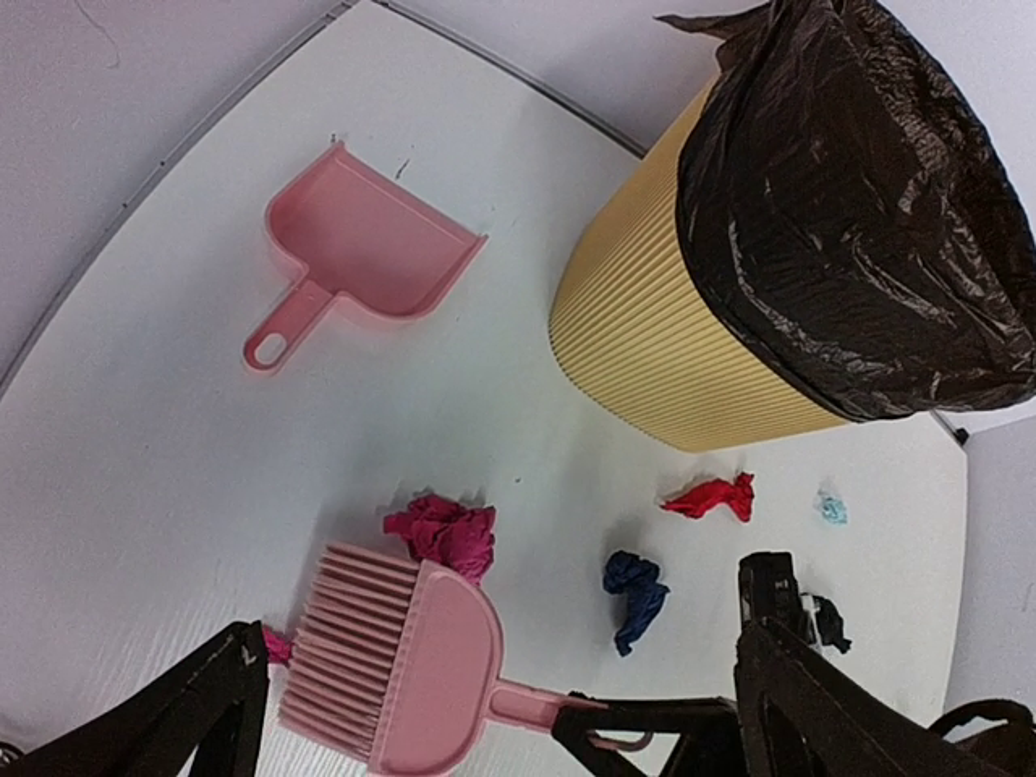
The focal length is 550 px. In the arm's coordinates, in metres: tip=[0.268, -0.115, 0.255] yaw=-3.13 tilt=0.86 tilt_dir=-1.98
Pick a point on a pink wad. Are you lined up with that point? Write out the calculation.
Pink wad: pixel (441, 531)
Where the gripper would land, going straight down: (331, 586)
Error right in the picture: about 0.066 m
Error up in the picture: about 0.035 m
Picture right, in the arm's axes = (cos(yaw), sin(yaw)) = (cos(-3.13), sin(-3.13)) = (-1.000, -0.012)
Picture up, in the arm's axes = (-sin(yaw), cos(yaw)) = (0.012, -1.000)
Move = error right * picture right + error up * picture up = 0.066 * (-1.000, -0.012) + 0.035 * (0.012, -1.000) = (-0.066, -0.036) m
Target = tip + move = (0.268, -0.115) + (-0.066, -0.036) = (0.202, -0.151) m
Length of the move = sqrt((-0.066)^2 + (-0.036)^2) = 0.075 m
Lined up (within 0.02 m)? 0.075 >= 0.02, so no
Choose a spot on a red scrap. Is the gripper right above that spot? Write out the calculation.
Red scrap: pixel (709, 496)
Where the gripper would land, going straight down: (331, 586)
Error right in the picture: about 0.298 m
Error up in the picture: about 0.065 m
Picture right, in the arm's axes = (cos(yaw), sin(yaw)) = (cos(-3.13), sin(-3.13)) = (-1.000, -0.012)
Picture up, in the arm's axes = (-sin(yaw), cos(yaw)) = (0.012, -1.000)
Move = error right * picture right + error up * picture up = 0.298 * (-1.000, -0.012) + 0.065 * (0.012, -1.000) = (-0.297, -0.069) m
Target = tip + move = (0.268, -0.115) + (-0.297, -0.069) = (-0.029, -0.184) m
Length of the move = sqrt((-0.297)^2 + (-0.069)^2) = 0.305 m
Lined up (within 0.02 m)? 0.305 >= 0.02, so no
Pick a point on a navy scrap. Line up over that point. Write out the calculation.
Navy scrap: pixel (635, 591)
Where the gripper would land, going straight down: (331, 586)
Error right in the picture: about 0.215 m
Error up in the picture: about -0.007 m
Picture right, in the arm's axes = (cos(yaw), sin(yaw)) = (cos(-3.13), sin(-3.13)) = (-1.000, -0.012)
Picture up, in the arm's axes = (-sin(yaw), cos(yaw)) = (0.012, -1.000)
Move = error right * picture right + error up * picture up = 0.215 * (-1.000, -0.012) + (-0.007) * (0.012, -1.000) = (-0.215, 0.004) m
Target = tip + move = (0.268, -0.115) + (-0.215, 0.004) = (0.053, -0.111) m
Length of the move = sqrt((-0.215)^2 + 0.004^2) = 0.215 m
Lined up to begin with (within 0.02 m)? 0.215 >= 0.02, so no
